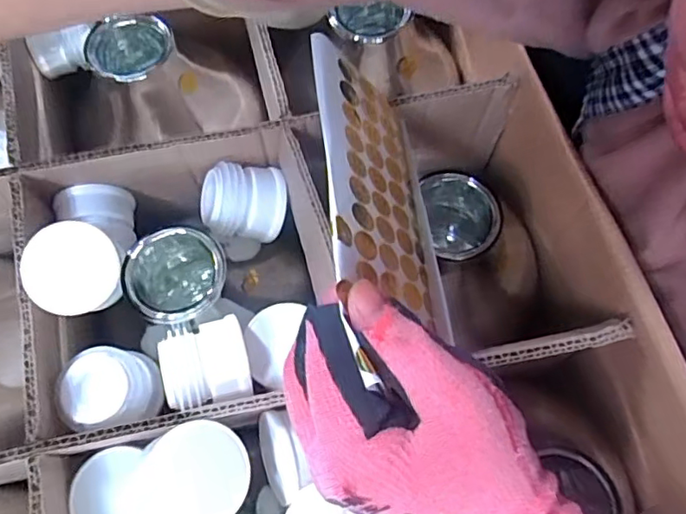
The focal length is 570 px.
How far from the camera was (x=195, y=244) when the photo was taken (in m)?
0.308

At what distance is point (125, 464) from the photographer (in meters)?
0.265

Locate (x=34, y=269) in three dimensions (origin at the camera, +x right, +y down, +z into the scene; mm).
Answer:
(-148, 6, 274)

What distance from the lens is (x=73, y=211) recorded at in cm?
32.0

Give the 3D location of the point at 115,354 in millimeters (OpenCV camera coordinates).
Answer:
(-113, 48, 284)

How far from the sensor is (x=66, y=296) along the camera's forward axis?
0.905ft

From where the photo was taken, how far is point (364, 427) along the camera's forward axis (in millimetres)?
184

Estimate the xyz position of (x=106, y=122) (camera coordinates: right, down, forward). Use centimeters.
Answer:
(-17.0, -9.7, 40.9)

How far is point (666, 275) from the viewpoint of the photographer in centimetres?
29.7

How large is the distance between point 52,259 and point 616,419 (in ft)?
1.029

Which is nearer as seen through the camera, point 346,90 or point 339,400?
point 339,400

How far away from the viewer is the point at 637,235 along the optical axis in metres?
0.300

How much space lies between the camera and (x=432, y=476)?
0.595 ft

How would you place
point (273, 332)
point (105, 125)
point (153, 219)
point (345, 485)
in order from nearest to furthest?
point (345, 485)
point (273, 332)
point (153, 219)
point (105, 125)

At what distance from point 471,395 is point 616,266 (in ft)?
0.474

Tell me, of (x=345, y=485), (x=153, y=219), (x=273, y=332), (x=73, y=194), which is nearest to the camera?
(x=345, y=485)

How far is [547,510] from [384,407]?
0.223ft

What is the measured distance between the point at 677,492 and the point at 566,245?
0.138m

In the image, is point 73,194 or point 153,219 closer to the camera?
point 73,194

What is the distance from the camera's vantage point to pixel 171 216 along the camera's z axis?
37.3 cm

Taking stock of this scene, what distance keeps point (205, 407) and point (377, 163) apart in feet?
0.445

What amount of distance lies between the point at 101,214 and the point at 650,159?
287mm

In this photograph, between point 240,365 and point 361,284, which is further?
point 240,365
